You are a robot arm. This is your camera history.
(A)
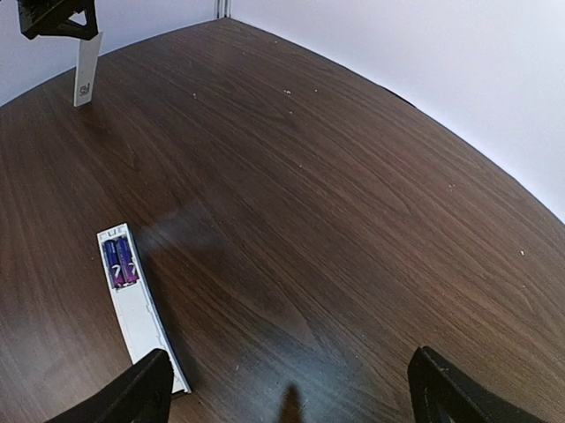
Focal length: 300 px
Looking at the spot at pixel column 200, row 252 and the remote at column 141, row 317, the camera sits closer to the remote at column 141, row 317.
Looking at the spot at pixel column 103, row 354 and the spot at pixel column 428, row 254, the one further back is the spot at pixel column 428, row 254.
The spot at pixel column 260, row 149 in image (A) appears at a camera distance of 34.6 centimeters.
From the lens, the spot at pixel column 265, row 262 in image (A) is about 26.0 centimeters away.
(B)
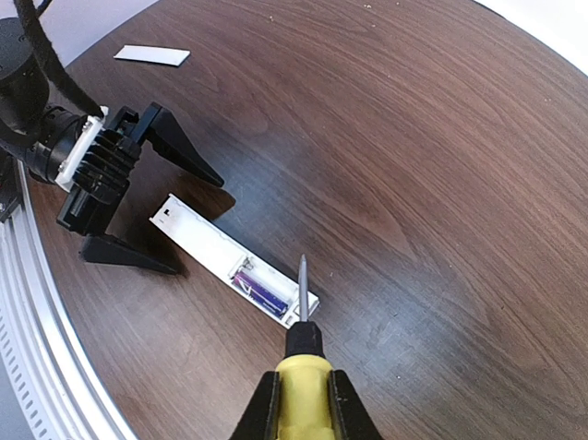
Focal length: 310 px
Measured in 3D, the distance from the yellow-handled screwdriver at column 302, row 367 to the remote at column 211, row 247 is 15.5 centimeters.
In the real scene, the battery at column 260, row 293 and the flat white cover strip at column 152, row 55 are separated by 37.5 centimeters, point to point.
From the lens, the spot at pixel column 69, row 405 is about 20.6 centimeters away.
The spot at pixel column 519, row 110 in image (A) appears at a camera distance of 37.0 centimeters.
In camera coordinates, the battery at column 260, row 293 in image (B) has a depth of 21.1 centimeters.
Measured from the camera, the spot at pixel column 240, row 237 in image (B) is 25.3 centimeters away.
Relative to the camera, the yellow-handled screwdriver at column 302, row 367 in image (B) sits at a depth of 8.7 centimeters.
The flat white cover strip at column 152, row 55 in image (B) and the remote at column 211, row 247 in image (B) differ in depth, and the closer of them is the remote.
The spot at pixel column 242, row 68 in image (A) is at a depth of 46.6 centimeters.
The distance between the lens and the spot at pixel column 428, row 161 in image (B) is 26.1 centimeters.
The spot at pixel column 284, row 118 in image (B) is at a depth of 29.6 centimeters.
